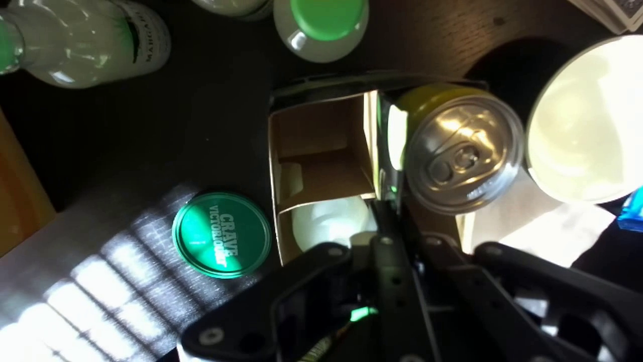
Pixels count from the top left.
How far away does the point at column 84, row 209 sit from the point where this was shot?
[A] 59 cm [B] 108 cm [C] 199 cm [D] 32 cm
D
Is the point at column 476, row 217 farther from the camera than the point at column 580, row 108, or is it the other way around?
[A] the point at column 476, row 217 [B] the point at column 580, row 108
A
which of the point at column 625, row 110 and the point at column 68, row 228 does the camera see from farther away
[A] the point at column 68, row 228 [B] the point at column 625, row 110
A
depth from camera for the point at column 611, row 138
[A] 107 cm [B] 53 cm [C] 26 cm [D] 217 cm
C
